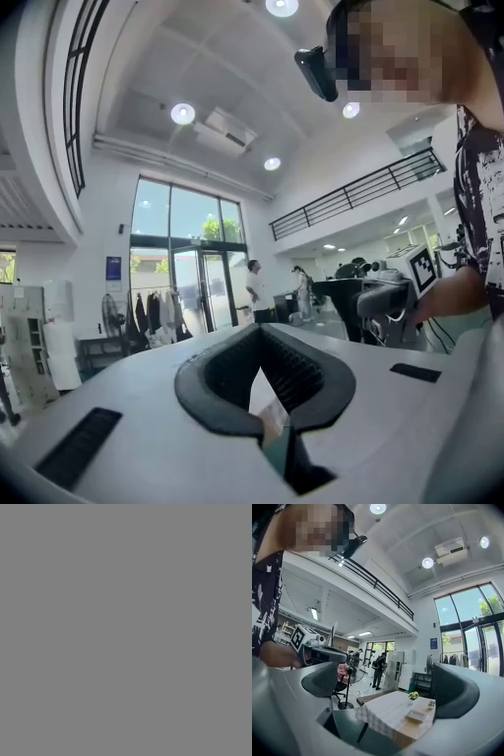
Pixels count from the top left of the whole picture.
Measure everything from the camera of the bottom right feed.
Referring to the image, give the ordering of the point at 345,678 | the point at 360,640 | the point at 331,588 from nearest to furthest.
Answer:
1. the point at 331,588
2. the point at 345,678
3. the point at 360,640

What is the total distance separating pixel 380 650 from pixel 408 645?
7.832 feet

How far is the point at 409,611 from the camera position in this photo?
378.2 centimetres

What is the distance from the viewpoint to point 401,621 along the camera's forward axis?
8.454 feet

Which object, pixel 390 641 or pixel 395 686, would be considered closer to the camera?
pixel 395 686

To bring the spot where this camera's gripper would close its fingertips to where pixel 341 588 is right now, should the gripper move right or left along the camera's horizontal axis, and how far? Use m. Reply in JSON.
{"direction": "left", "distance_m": 0.785}

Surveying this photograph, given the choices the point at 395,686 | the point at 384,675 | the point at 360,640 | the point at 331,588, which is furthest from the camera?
the point at 360,640

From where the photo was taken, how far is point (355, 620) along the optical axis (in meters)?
3.494

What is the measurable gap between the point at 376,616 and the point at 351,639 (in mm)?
4501

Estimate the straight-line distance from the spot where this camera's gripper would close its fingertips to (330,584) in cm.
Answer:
185.6

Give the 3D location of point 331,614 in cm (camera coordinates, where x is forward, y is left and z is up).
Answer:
(328.0, 225.0, 73.8)

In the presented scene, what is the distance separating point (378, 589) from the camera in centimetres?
239.6

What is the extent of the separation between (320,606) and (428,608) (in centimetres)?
509.5

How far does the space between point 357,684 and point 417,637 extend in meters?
3.787

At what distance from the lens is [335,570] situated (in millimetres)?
1245

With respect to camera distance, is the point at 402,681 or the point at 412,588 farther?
the point at 412,588

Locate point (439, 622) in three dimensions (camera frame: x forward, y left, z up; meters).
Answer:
(2.955, -2.994, 0.367)

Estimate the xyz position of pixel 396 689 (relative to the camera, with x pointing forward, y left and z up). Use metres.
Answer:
(2.793, -0.793, -2.683)

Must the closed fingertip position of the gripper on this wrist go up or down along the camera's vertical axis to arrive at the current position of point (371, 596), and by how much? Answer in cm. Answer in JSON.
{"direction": "up", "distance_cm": 92.0}

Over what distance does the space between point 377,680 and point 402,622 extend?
9.868ft

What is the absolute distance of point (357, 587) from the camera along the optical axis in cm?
162.6

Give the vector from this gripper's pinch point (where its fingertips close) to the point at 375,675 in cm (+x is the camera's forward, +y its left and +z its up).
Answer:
(318.8, 12.9, -217.6)

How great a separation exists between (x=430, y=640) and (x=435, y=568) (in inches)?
155.23

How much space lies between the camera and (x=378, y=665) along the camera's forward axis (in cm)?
328.0

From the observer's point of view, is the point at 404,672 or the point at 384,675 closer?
the point at 404,672

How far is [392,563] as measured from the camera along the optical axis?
10.218ft

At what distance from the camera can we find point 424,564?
90.30 inches
